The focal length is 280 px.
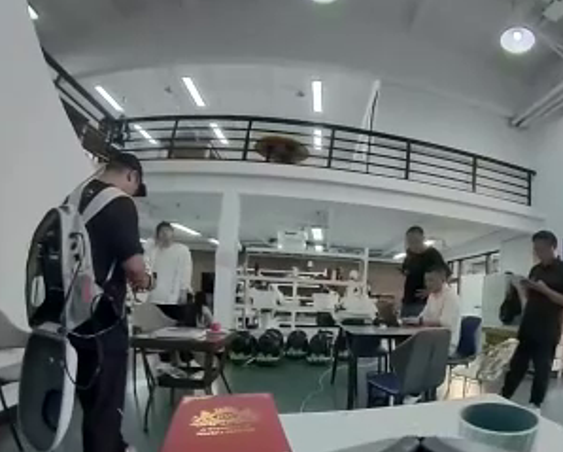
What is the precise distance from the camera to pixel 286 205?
15.214 ft

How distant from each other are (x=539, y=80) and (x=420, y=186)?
3530 mm

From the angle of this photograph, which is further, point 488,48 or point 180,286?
point 488,48

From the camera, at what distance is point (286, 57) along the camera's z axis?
4.94 m

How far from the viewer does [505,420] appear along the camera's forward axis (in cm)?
17.2

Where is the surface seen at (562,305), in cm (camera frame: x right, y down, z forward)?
(192.0, 47.1, 128.7)

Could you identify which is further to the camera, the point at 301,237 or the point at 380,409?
the point at 301,237

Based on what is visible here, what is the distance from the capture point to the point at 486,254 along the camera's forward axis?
199.51 inches

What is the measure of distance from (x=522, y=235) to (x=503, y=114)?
245.8cm

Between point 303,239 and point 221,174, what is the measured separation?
1453mm

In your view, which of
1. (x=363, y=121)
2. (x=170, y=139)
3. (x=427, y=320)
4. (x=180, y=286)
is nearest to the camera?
(x=427, y=320)

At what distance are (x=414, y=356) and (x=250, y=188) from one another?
11.183 ft

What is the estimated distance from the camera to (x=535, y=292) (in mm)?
1484

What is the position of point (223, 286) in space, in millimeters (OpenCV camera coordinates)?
(-778, 768, 3957)

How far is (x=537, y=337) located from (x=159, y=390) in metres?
3.27

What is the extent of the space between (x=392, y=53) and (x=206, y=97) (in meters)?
4.05

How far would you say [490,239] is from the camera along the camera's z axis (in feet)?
15.81

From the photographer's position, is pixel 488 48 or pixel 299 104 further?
pixel 299 104

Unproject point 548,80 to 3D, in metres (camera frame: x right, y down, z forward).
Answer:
(4.395, -3.124, 3.661)

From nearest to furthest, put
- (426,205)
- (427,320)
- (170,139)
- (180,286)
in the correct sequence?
(427,320), (180,286), (426,205), (170,139)

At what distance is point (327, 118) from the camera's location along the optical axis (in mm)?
6978

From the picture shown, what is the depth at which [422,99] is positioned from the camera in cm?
489.8

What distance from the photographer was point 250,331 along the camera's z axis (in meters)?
3.53
